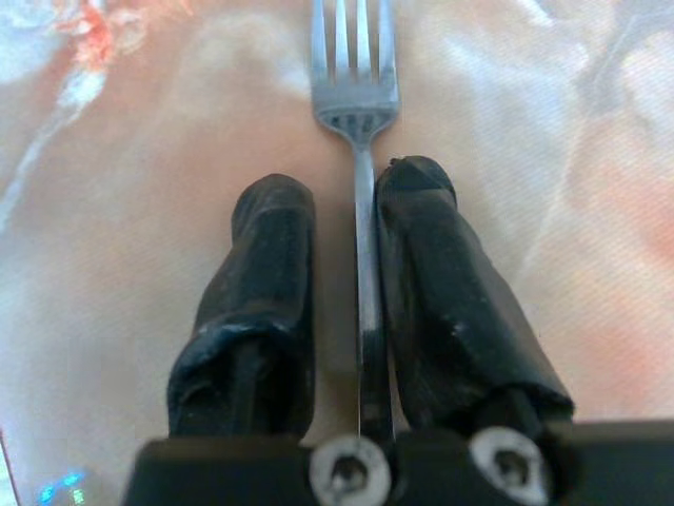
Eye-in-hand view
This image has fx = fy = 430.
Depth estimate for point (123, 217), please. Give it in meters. Somewhere near 0.105 meters.
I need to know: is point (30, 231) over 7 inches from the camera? No
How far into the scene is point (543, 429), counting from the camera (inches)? 2.6 inches or so.
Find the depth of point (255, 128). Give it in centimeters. Around 11.4 centimeters.
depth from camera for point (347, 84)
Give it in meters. Its depth is about 0.112 meters.
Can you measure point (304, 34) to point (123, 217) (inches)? roughly 2.8 inches
